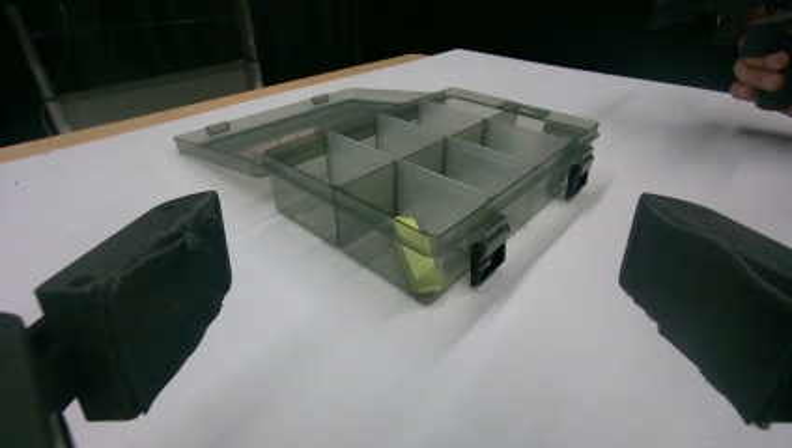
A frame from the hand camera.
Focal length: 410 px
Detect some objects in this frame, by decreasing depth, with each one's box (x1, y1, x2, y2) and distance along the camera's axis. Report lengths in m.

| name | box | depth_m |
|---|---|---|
| clear plastic compartment box | [176, 88, 598, 304] | 0.226 |
| yellow-green block | [394, 217, 443, 293] | 0.185 |

